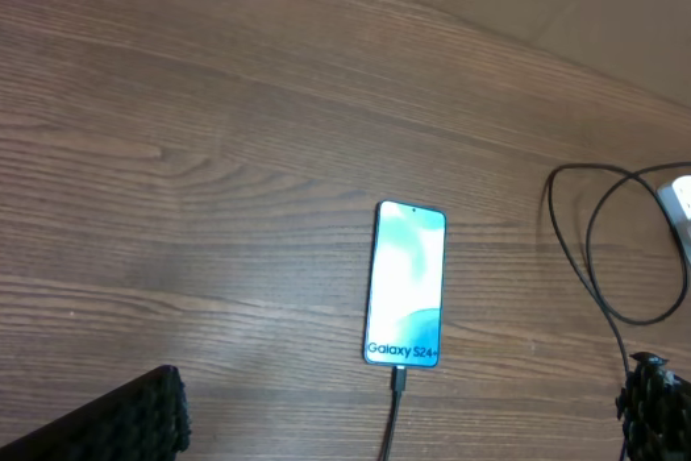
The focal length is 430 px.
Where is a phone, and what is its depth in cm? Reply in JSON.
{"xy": [407, 271], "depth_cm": 42.2}
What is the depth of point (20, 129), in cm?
33.4
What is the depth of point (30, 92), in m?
0.343
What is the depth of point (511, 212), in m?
0.499
